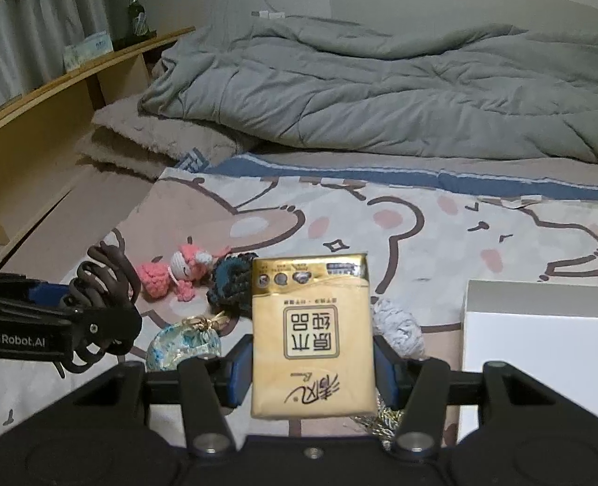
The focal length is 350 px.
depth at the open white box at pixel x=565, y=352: 28 cm.
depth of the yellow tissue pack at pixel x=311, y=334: 12 cm.
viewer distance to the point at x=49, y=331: 12 cm.
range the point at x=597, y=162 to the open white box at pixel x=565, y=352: 58 cm.
